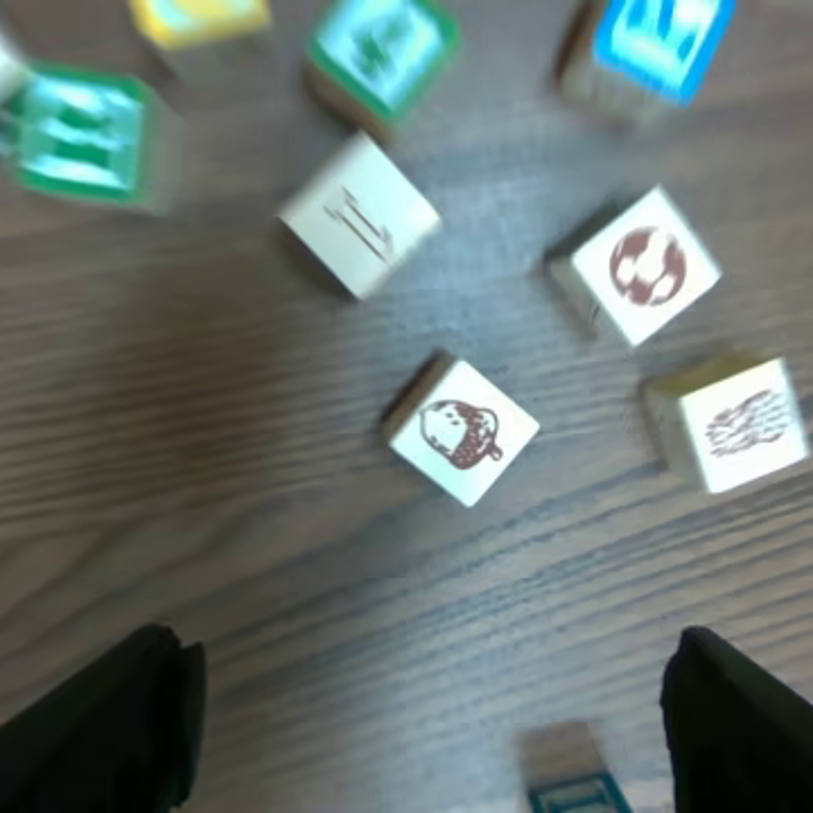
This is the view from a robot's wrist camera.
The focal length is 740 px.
[request] Moving from the small cube near (459,430) to the teal-faced cube near (93,150), does the horizontal pixel coordinate increase?
[reply] no
[request] If the teal-faced cube near (93,150) and the wooden cube near (357,215) got mixed up and traded places, where would the wooden cube near (357,215) sit relative to the teal-faced cube near (93,150) afterward, left or right?
[reply] left
